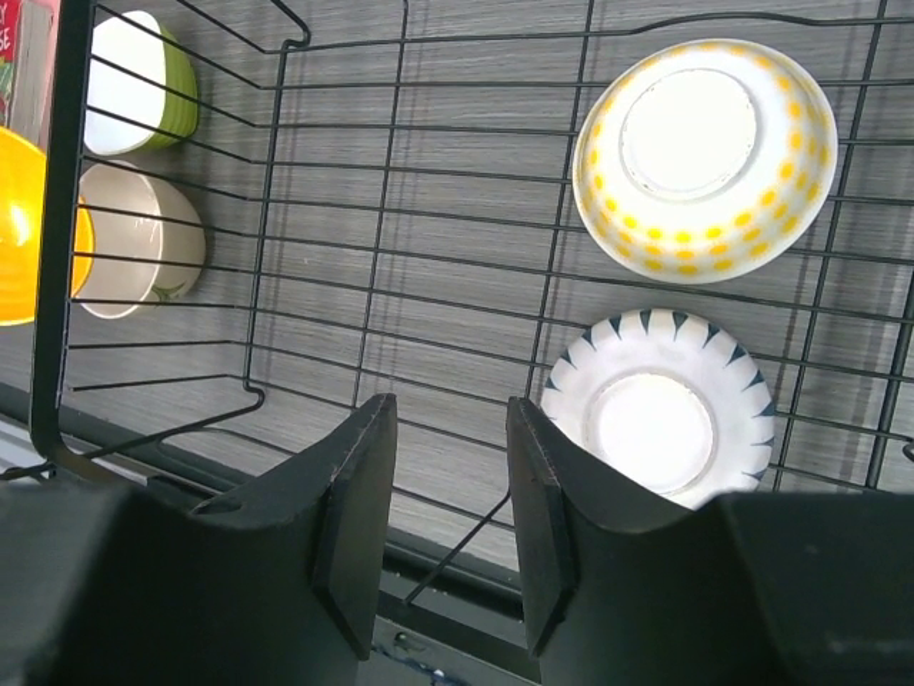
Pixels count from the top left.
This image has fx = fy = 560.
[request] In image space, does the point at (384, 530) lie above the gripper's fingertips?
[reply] No.
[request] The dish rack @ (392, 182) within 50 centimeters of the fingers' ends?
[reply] Yes.
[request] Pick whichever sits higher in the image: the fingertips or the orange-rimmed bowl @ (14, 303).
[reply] In the image, the orange-rimmed bowl @ (14, 303) appears higher than the fingertips.
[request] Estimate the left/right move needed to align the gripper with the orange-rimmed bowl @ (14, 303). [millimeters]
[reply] 310 millimeters to the left to line up with the orange-rimmed bowl @ (14, 303).
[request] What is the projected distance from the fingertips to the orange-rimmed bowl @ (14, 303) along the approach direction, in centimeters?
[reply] 18.6 centimeters.
